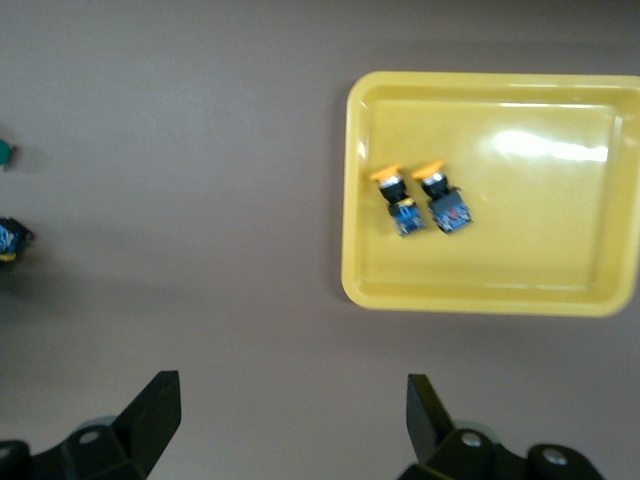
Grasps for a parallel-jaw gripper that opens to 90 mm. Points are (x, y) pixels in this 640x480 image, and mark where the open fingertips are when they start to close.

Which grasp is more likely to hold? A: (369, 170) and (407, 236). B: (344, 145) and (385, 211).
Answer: A

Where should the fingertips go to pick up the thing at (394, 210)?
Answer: [[379, 211], [417, 195]]

